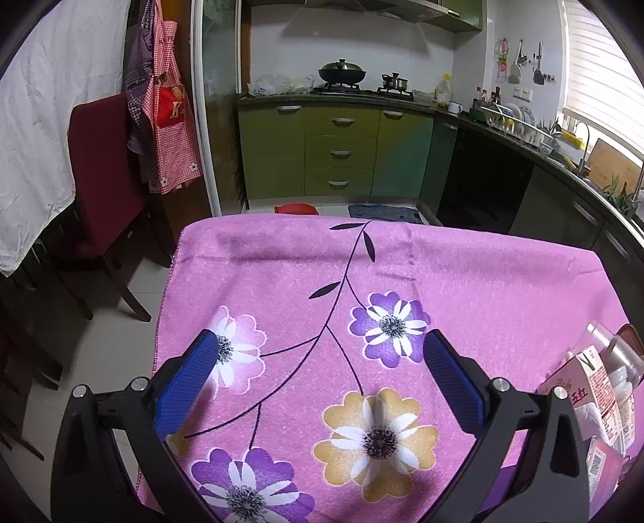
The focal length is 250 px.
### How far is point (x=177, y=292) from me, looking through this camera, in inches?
7.5 inches.

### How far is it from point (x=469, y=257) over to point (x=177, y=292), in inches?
10.8 inches.

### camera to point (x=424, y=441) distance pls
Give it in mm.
110 millimetres.

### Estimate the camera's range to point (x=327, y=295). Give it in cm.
19.6 centimetres.

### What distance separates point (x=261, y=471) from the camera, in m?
0.097 metres.

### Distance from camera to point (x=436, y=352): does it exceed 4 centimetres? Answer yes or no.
Yes.

